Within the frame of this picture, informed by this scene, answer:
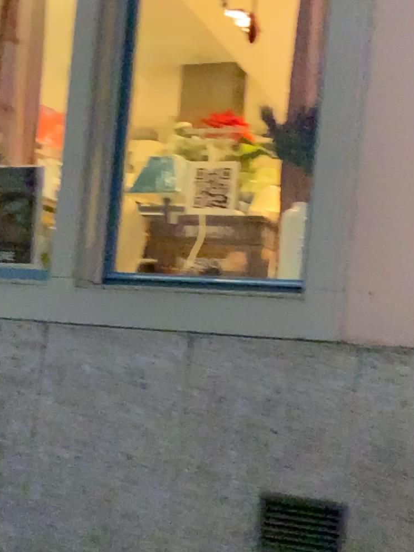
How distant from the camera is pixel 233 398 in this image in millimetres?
3055

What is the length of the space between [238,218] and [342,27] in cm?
130

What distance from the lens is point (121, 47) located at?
3.64m

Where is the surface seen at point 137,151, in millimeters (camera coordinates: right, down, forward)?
(-323, -576, 4186)

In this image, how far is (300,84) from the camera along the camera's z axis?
151 inches

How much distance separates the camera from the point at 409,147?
297 cm

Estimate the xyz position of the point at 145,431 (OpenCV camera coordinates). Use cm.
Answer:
(-22, 56, 316)

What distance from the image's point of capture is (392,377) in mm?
2860

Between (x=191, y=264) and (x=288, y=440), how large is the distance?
99 cm

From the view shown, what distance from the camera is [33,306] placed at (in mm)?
3438

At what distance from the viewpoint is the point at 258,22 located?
153 inches

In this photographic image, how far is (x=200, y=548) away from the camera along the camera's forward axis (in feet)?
9.86

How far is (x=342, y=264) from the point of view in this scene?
2.99 meters

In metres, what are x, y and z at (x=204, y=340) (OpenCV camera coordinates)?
(-0.01, 0.23, 3.13)
